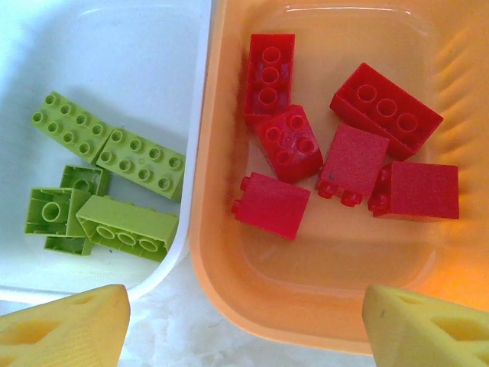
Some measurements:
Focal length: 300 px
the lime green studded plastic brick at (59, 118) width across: 0.031 m
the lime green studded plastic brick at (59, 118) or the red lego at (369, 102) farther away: The lime green studded plastic brick
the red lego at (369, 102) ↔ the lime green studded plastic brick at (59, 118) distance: 0.223 m
